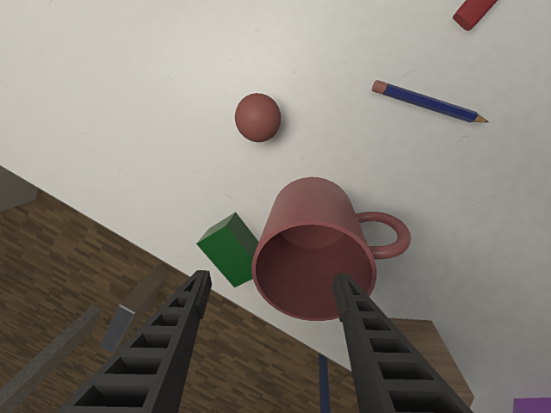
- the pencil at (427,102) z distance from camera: 20.8 centimetres.
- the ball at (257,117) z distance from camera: 20.0 centimetres.
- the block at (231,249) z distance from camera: 26.4 centimetres.
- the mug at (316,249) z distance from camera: 28.3 centimetres.
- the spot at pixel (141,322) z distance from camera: 181.7 centimetres.
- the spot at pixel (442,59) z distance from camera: 20.2 centimetres.
